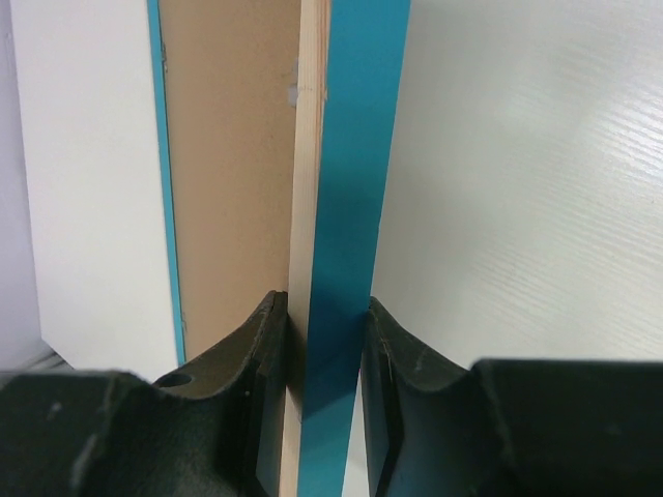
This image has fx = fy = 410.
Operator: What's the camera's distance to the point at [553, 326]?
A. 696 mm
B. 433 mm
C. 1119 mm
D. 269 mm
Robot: D
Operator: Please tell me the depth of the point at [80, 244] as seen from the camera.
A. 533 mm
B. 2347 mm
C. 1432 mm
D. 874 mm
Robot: A
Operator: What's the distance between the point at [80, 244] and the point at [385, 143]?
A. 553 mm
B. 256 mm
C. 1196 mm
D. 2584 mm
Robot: A
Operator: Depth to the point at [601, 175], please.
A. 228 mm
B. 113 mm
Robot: A
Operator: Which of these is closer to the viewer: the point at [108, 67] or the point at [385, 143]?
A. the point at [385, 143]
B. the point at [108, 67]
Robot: A
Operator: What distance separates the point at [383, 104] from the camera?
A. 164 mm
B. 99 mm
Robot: B
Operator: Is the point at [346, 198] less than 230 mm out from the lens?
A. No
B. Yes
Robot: B
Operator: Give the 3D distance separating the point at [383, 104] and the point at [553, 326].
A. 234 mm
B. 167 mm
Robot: A
